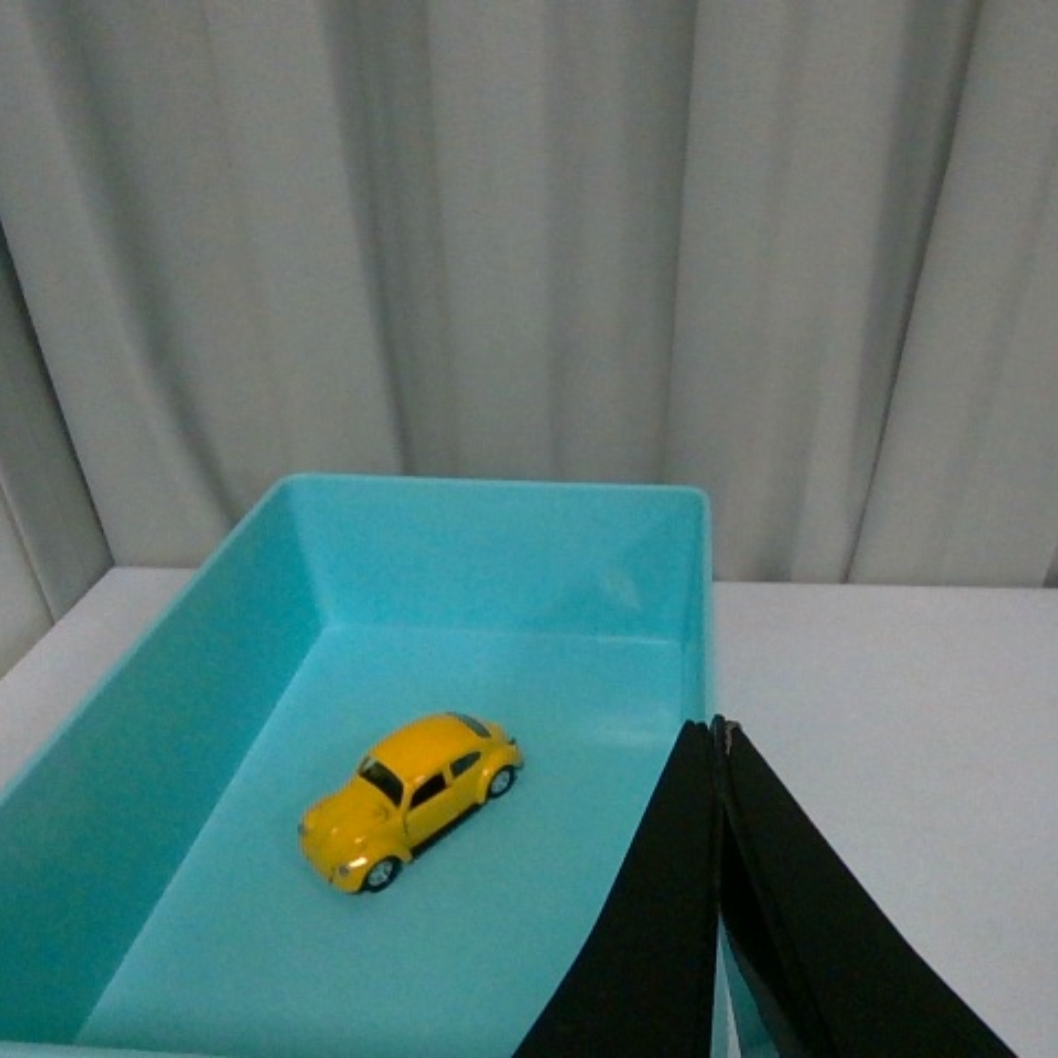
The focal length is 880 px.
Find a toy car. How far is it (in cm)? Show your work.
Pixel: (441, 765)
Edges: (316, 867), (494, 726)
Size in pixels = √((494 − 316)² + (867 − 726)²) = 227 px
Actual size ≈ 9.7 cm
Depth = focal length × actual size / size in pixels = 880 × 9.7 / 227 = 37.6 cm
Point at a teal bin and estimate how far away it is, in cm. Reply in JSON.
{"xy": [133, 902], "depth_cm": 34.6}
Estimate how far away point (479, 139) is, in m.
0.429
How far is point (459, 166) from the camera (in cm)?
43.6
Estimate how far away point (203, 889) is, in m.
0.373
